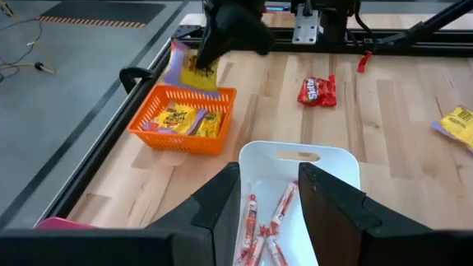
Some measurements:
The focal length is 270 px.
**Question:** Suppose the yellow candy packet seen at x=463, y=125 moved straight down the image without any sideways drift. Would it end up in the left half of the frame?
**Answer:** No

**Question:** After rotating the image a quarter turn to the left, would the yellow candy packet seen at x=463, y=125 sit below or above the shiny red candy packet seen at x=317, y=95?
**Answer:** Above

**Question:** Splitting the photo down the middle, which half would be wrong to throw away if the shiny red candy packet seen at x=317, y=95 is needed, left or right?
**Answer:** Right

